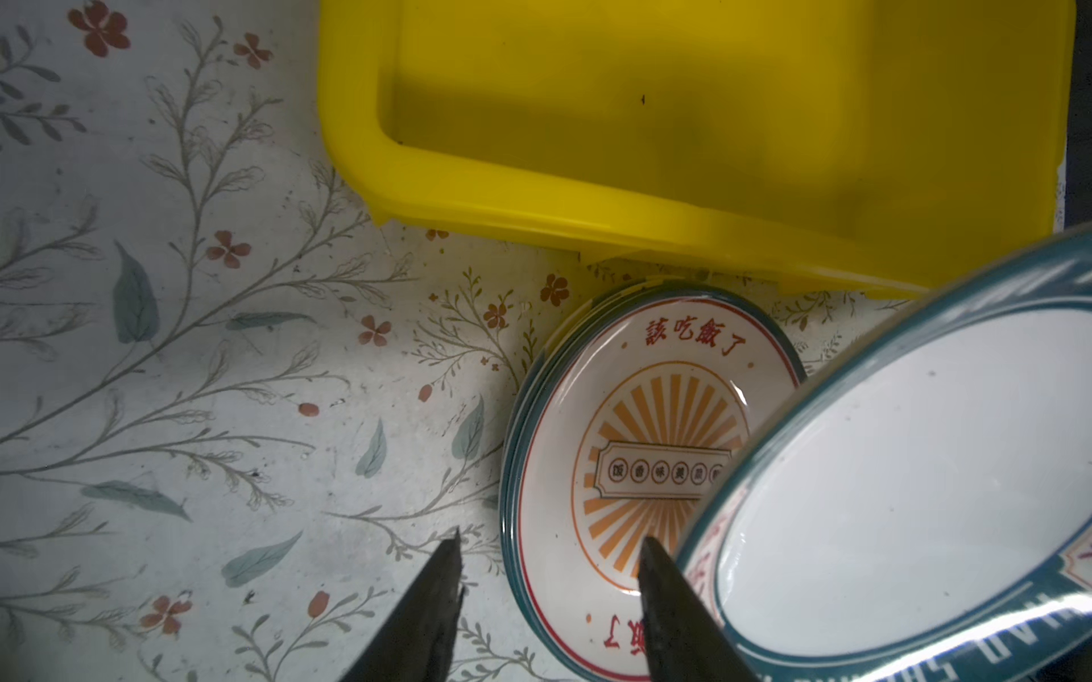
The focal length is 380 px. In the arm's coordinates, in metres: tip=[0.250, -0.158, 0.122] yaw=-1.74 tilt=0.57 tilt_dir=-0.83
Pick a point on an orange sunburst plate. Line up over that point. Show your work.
Orange sunburst plate: pixel (650, 412)
Going straight down, the gripper lands at: (463, 441)
Offset right in the image ~ 0.099 m
Offset up in the image ~ 0.010 m
Image right, in the arm's axes = (cos(yaw), sin(yaw)) = (cos(-1.74), sin(-1.74)) = (-0.168, -0.986)
Image up, in the arm's axes = (-sin(yaw), cos(yaw)) = (0.986, -0.168)
Move = offset right * image right + offset up * image up = 0.099 * (-0.168, -0.986) + 0.010 * (0.986, -0.168) = (-0.007, -0.099) m
New position = tip + move = (0.250, -0.158) + (-0.007, -0.099) = (0.243, -0.257) m
Length of the move = sqrt((-0.007)**2 + (-0.099)**2) = 0.099 m
Lined up before the move (within 0.02 m)? 0.099 >= 0.02, so no
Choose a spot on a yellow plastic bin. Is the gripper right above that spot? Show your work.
Yellow plastic bin: pixel (532, 177)
Going straight down, the gripper lands at: (463, 441)
Offset right in the image ~ 0.002 m
Offset up in the image ~ 0.091 m
Image right, in the arm's axes = (cos(yaw), sin(yaw)) = (cos(-1.74), sin(-1.74)) = (-0.168, -0.986)
Image up, in the arm's axes = (-sin(yaw), cos(yaw)) = (0.986, -0.168)
Move = offset right * image right + offset up * image up = 0.002 * (-0.168, -0.986) + 0.091 * (0.986, -0.168) = (0.089, -0.017) m
New position = tip + move = (0.250, -0.158) + (0.089, -0.017) = (0.339, -0.175) m
Length of the move = sqrt(0.089**2 + (-0.017)**2) = 0.091 m
Lined up (within 0.02 m)? 0.091 >= 0.02, so no
